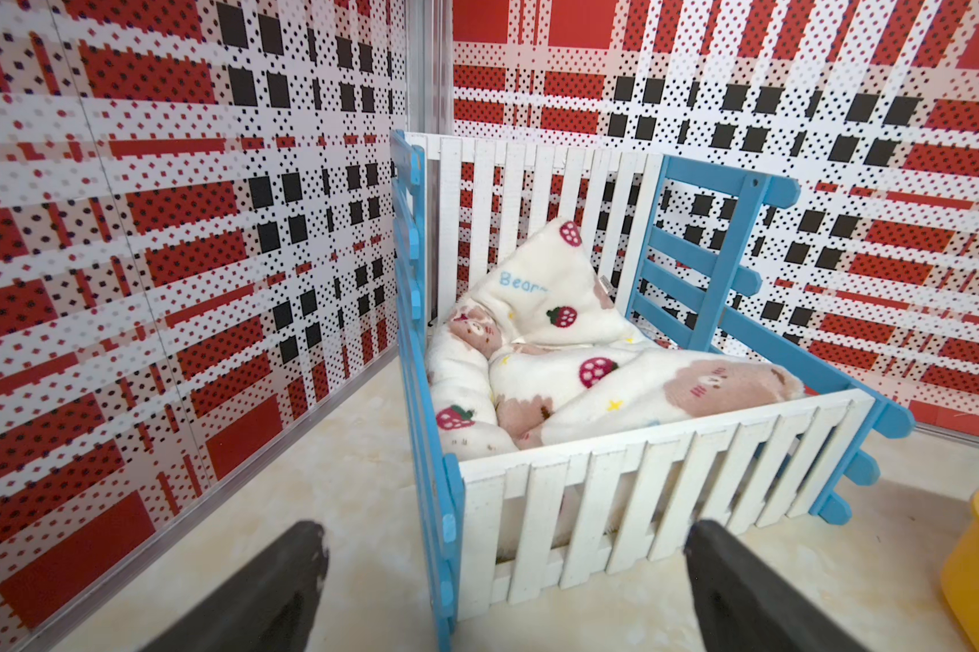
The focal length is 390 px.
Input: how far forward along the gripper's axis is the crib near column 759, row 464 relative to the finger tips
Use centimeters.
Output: 11.4
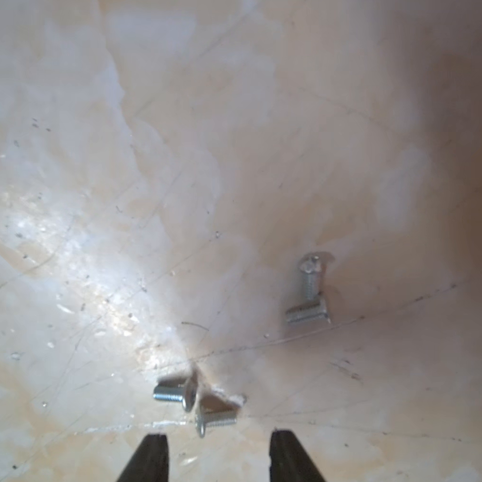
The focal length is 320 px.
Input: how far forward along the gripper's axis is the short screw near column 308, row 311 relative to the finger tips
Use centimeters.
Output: 4.2
